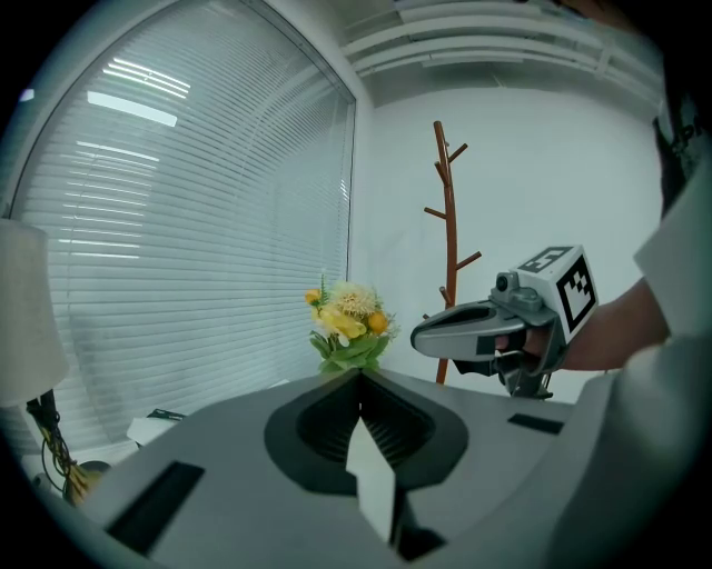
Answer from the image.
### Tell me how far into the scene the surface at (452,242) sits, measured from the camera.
~0.472m

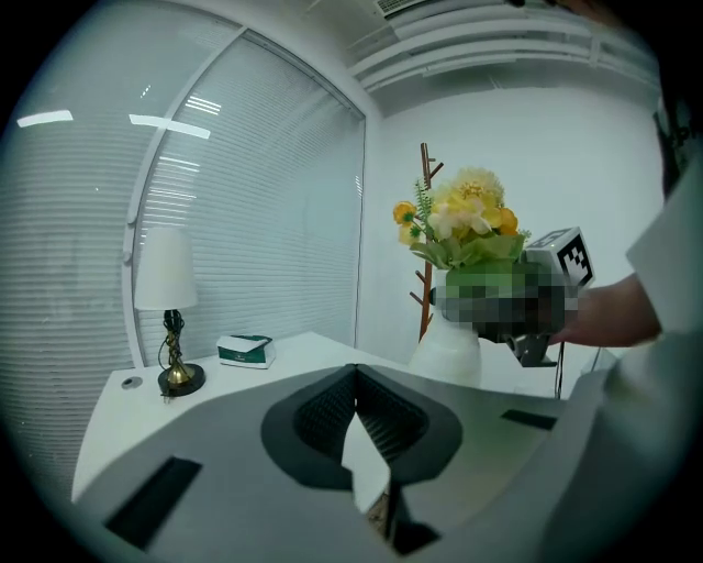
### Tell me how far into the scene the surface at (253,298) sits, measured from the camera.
~0.579m

